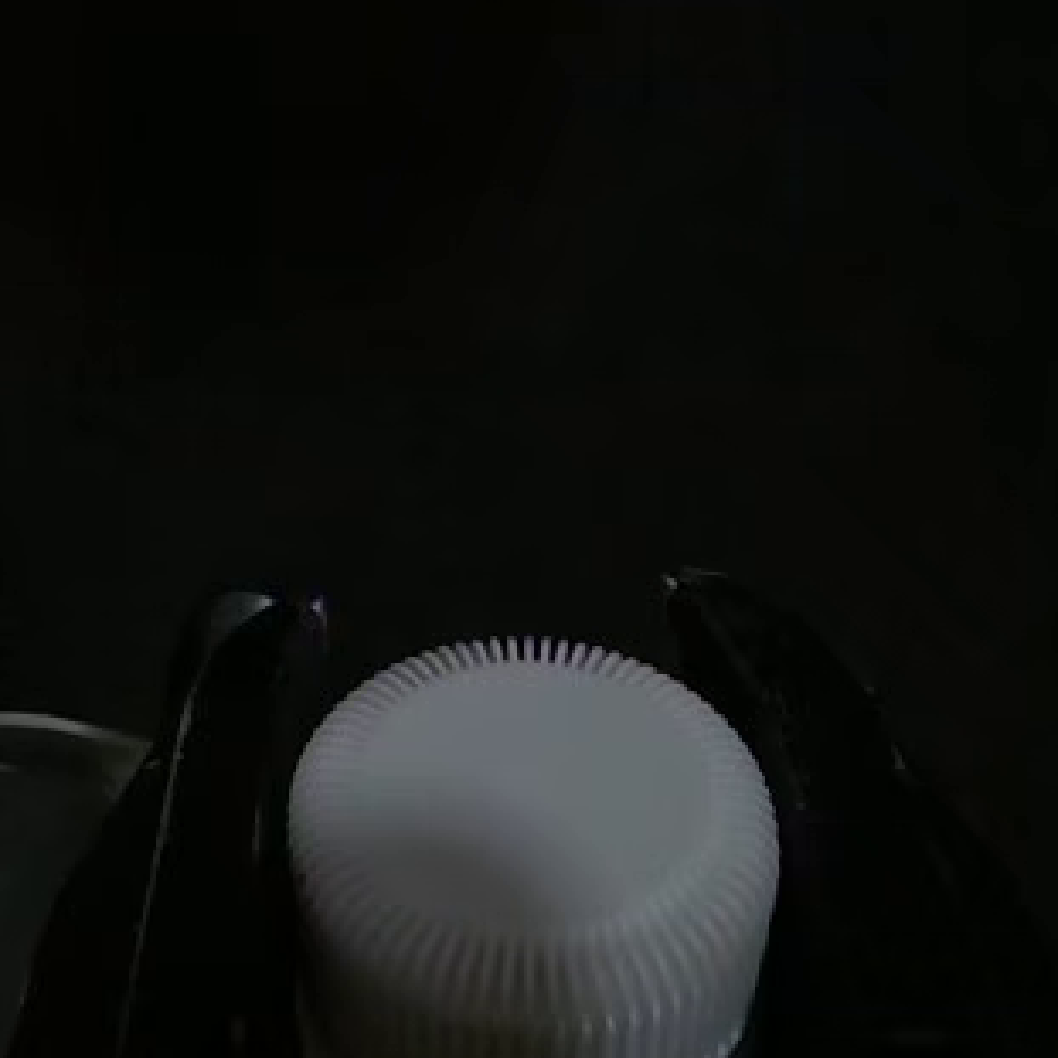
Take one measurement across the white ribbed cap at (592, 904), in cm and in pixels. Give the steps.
True size: about 2.4 cm
Endpoints: (304, 904), (770, 904)
Size in pixels = 770 - 304 = 466 px
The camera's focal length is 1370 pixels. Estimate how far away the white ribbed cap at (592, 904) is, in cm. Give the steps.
Distance = focal length * true size / size in pixels = 1370 * 2.4 / 466 = 7.1 cm
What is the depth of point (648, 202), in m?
0.642
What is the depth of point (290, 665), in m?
0.092
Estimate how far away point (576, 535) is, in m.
0.641
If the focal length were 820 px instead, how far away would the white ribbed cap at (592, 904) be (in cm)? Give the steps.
Distance = focal length * true size / size in pixels = 820 * 2.4 / 466 = 4.2 cm
